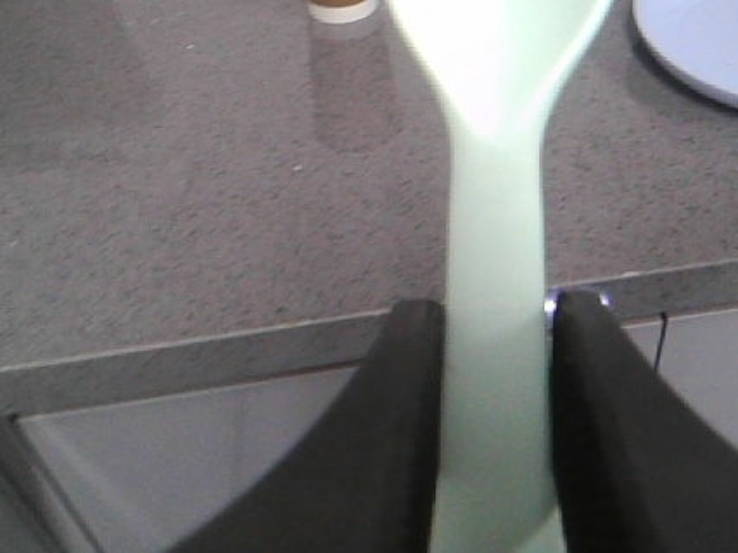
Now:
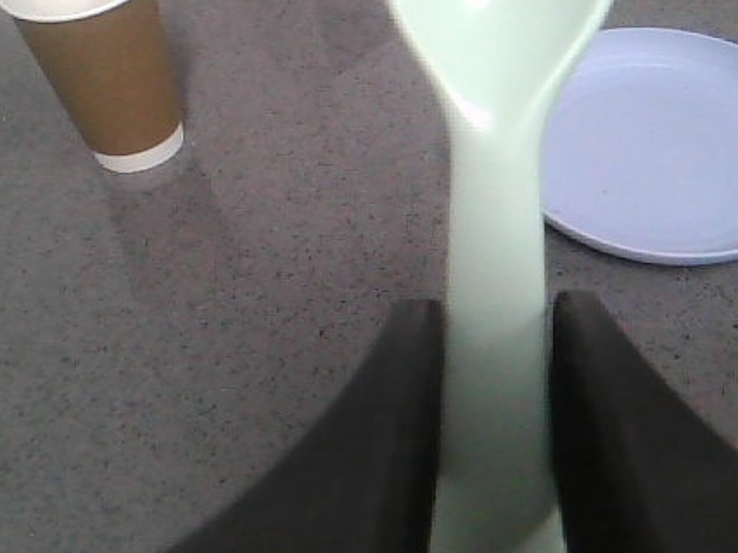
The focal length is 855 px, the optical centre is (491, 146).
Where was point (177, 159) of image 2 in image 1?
[371, 17]
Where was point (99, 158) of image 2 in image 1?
[310, 7]
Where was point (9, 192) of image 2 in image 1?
[242, 29]
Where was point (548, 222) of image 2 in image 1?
[678, 81]
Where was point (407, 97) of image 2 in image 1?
out of view
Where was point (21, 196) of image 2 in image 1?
[251, 32]
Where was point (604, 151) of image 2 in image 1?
[729, 36]
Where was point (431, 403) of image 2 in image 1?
on the gripper
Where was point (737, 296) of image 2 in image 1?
out of view
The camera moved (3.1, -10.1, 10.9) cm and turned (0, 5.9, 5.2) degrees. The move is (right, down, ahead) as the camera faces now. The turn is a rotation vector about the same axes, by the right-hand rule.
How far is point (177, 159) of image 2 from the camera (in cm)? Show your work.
Same point in image 1: (371, 17)
Lens distortion: small
Without the rotation = (371, 17) rotated by (0, -5.9, -5.2) degrees = (268, 30)
Parallax in y = 30 - 159 = -129 px
Pixels from centre = 30 - 146 = -116 px
Depth = (focal length · move down - pixels from centre · move ahead) / parallax = (855 · (-10.1) - (-116) · 10.9) / (-129) = (-8635.5 - (-1264.4)) / (-129) = -7371.1 / (-129) = 57.1 cm
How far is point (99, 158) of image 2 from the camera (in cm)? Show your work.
Same point in image 1: (310, 7)
Lens distortion: small
Without the rotation = (310, 7) rotated by (0, -5.9, -5.2) degrees = (203, 25)
Parallax in y = 25 - 158 = -133 px
Pixels from centre = 25 - 146 = -121 px
Depth = (focal length · move down - pixels from centre · move ahead) / parallax = (855 · (-10.1) - (-121) · 10.9) / (-133) = (-8635.5 - (-1318.9)) / (-133) = -7316.6 / (-133) = 55.0 cm
